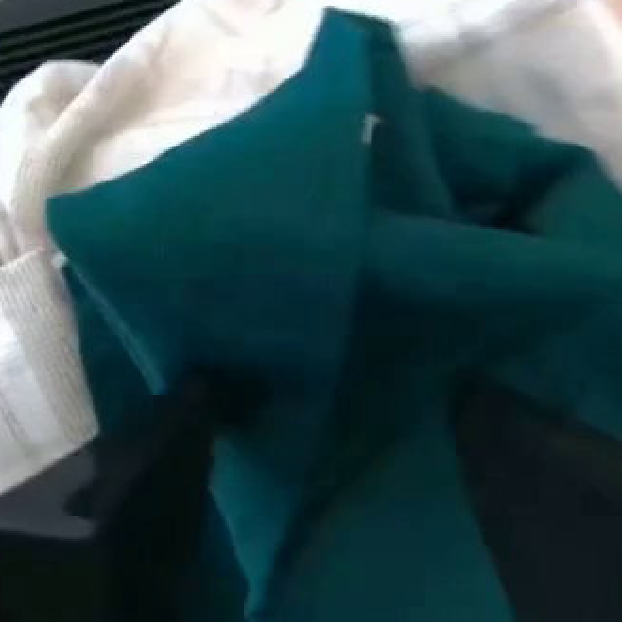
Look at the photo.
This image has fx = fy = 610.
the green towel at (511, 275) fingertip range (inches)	1.4
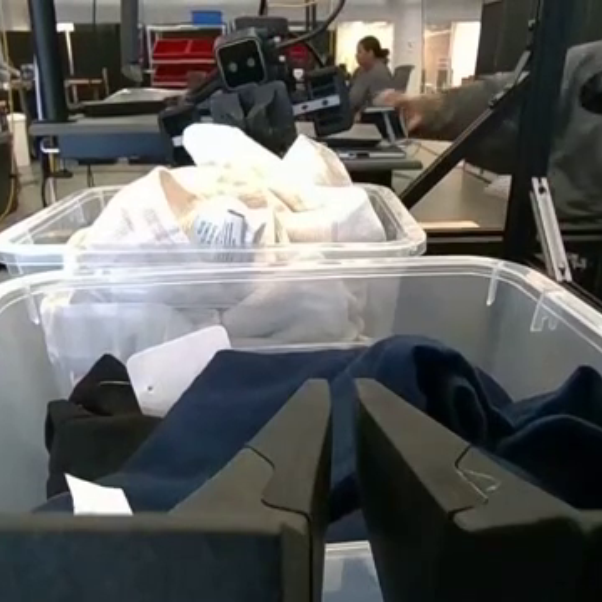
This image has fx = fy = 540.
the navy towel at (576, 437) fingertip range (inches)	3.5
